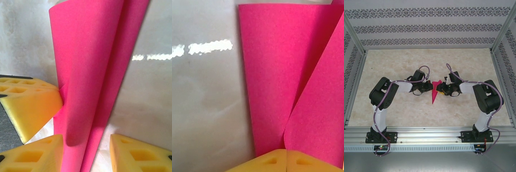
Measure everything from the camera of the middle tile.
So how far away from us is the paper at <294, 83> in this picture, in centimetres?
9.3
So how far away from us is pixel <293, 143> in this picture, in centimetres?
9.4
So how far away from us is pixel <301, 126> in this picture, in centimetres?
9.5
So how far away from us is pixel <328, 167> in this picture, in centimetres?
7.2
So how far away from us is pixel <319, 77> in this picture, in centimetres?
9.6
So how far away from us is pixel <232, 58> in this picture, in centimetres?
8.0
